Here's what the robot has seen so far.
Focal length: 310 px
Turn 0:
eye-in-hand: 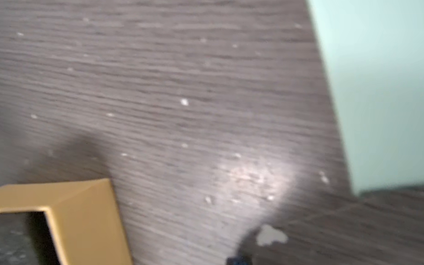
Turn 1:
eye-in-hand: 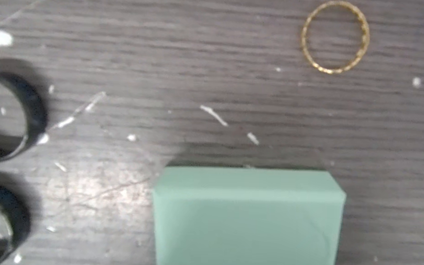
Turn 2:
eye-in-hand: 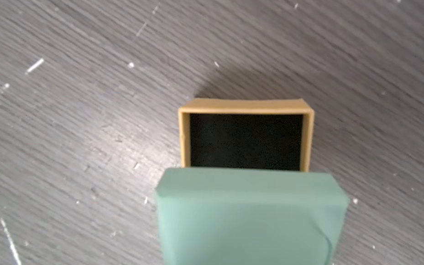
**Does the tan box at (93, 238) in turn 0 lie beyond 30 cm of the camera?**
no

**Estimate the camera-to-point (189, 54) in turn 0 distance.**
9.9 cm

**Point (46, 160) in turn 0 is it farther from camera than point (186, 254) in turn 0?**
yes

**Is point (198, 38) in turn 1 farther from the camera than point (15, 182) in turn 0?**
no

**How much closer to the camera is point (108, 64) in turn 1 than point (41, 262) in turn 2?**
8.2 cm

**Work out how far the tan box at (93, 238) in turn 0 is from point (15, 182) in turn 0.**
7.8 cm

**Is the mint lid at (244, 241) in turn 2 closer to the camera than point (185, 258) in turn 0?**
yes

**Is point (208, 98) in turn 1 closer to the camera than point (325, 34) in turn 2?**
yes

